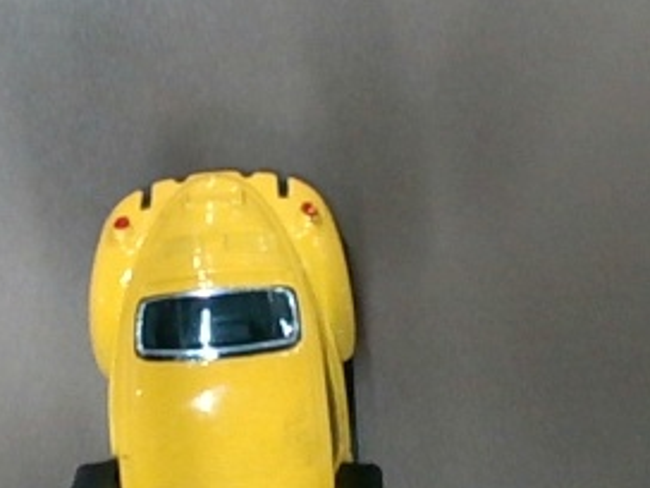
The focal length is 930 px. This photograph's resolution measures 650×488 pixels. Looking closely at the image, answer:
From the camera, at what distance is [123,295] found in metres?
0.157

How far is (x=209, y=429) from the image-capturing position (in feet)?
0.484

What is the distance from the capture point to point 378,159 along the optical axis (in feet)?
0.586

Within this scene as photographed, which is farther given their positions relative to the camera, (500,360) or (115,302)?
(500,360)

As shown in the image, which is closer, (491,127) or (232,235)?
(232,235)

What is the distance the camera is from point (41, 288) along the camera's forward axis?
0.178 metres

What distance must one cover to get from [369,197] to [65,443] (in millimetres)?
78

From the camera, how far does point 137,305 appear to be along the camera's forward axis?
15.2 centimetres

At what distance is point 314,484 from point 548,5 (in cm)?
9.8

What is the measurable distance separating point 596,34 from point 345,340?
76mm

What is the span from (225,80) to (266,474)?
0.072m

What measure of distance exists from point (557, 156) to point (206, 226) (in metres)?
0.072

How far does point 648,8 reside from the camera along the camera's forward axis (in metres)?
0.177

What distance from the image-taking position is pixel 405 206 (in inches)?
7.13

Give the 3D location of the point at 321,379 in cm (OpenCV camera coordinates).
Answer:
(-0.1, 2.2, 15.5)

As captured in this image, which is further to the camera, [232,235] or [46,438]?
[46,438]

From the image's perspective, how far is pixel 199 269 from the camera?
15.2cm

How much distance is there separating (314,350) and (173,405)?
0.024 metres

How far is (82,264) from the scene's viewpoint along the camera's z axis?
0.178 m

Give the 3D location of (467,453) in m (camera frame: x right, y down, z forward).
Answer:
(0.029, 0.043, 0.194)

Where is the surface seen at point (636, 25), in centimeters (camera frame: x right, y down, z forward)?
(6.0, -4.2, 17.7)
